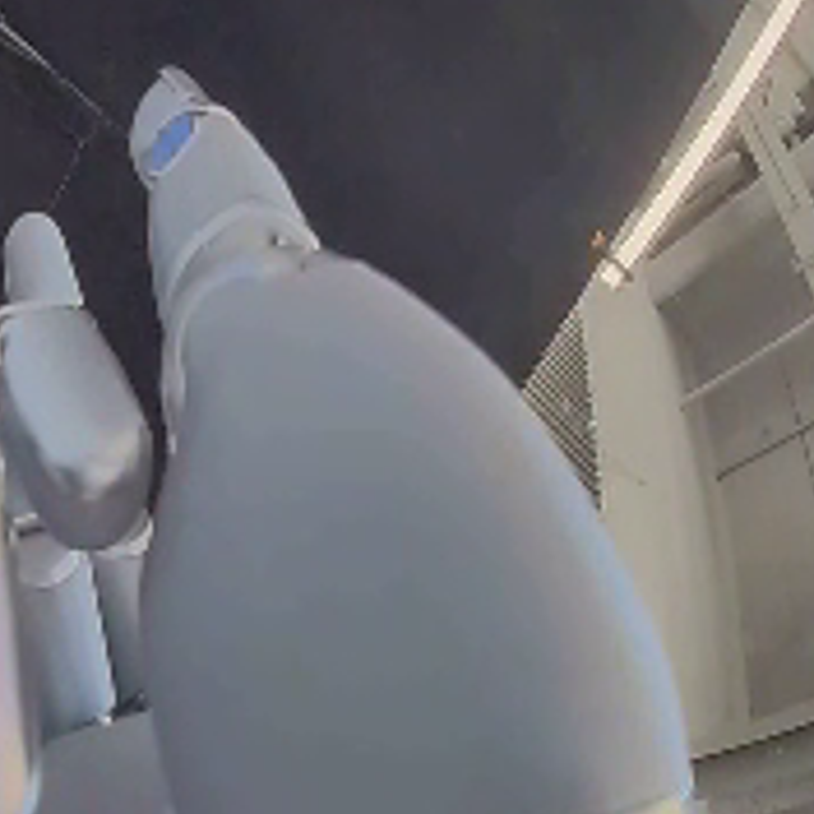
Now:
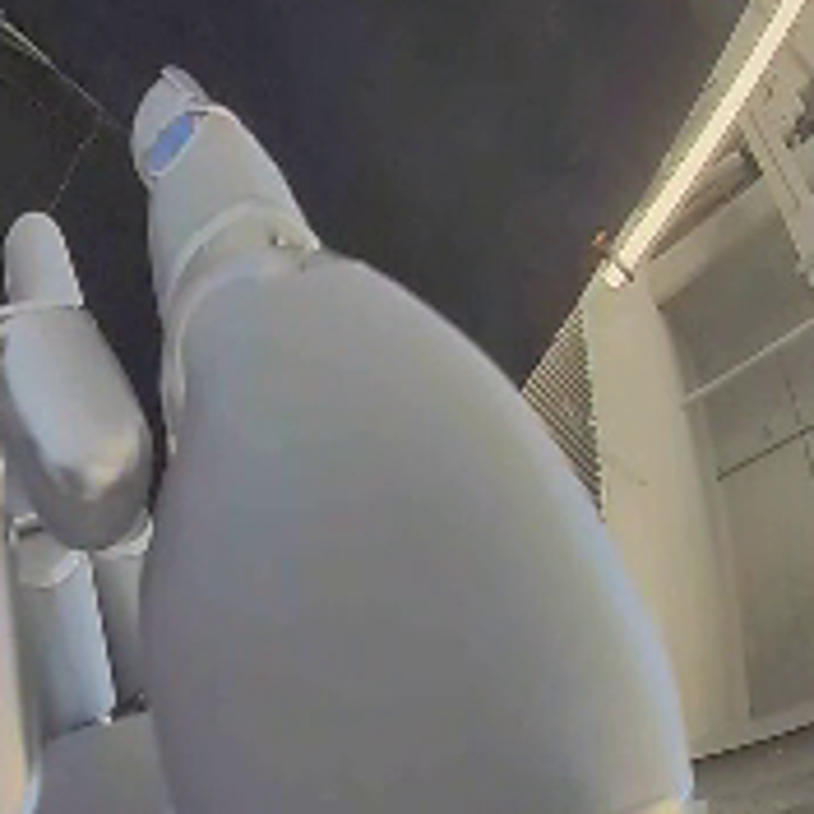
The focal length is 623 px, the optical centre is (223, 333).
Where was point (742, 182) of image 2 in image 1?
[740, 182]
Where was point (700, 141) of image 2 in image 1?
[699, 139]
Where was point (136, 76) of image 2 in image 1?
[134, 77]
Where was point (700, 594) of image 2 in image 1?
[700, 593]
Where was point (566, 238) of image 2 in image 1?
[565, 238]
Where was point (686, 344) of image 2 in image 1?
[685, 344]
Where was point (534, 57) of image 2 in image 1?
[531, 58]
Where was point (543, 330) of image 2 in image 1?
[542, 331]
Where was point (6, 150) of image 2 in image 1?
[4, 152]
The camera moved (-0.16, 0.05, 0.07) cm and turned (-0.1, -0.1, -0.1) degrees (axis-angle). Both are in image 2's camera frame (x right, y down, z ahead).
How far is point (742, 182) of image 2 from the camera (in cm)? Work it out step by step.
Match in image 1: (740, 182)
Lens distortion: too large to triangulate
Depth ≈ 251.0 cm
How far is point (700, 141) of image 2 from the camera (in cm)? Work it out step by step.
Match in image 1: (699, 139)
Lens distortion: too large to triangulate
Depth ≈ 210.4 cm
